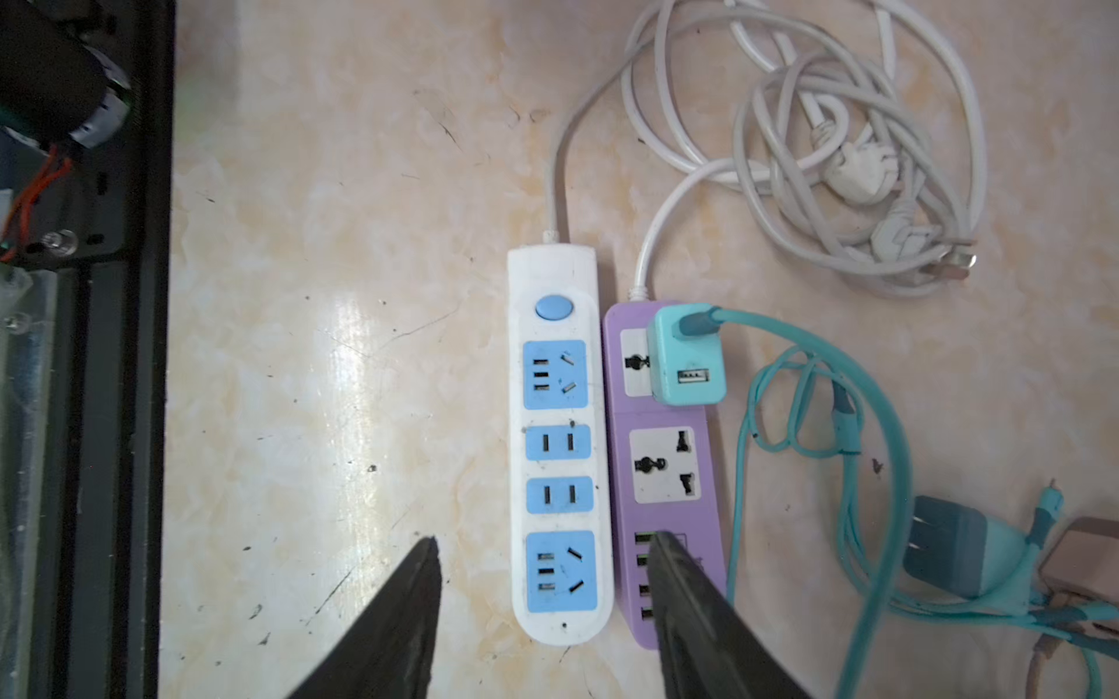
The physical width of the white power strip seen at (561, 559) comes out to 50 mm.
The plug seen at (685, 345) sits 165 mm from the camera.
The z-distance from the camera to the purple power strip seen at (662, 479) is 199 mm.
